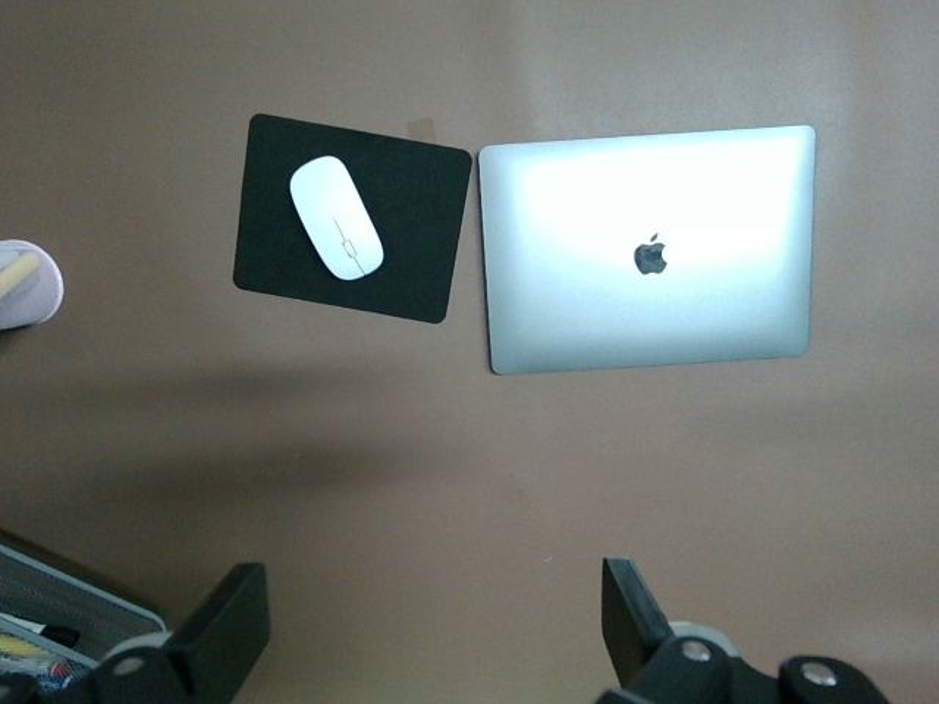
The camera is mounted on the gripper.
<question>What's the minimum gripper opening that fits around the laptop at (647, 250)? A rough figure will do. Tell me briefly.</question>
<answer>The breadth of the laptop at (647, 250) is about 210 mm.</answer>
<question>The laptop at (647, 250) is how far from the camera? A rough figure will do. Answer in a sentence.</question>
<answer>From the look of it, the laptop at (647, 250) is 527 mm from the camera.</answer>
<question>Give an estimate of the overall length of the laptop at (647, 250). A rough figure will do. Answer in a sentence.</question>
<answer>The overall length of the laptop at (647, 250) works out to 304 mm.</answer>
